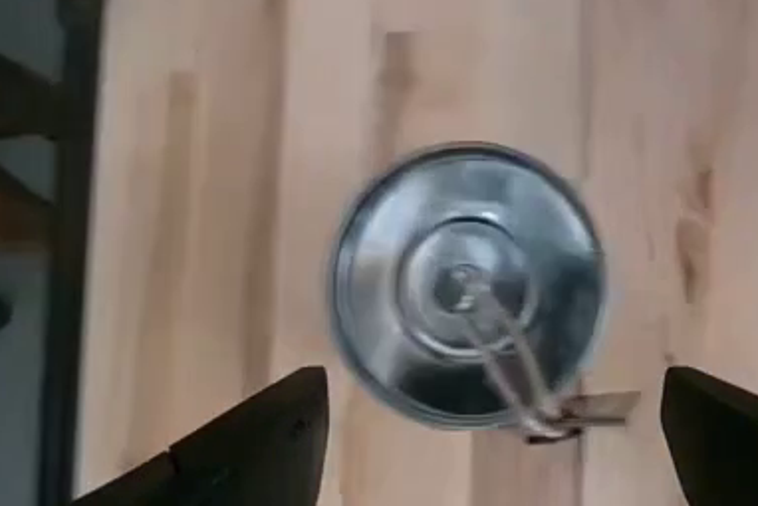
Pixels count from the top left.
What is the depth gap between the gripper fingertips and the silver tin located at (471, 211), along the approach direction only?

Approximately 7.1 centimeters

How much should the hand move in the plane normal to the approach direction to point right at the silver tin?

0.4 centimeters to the left / 1.3 centimeters up

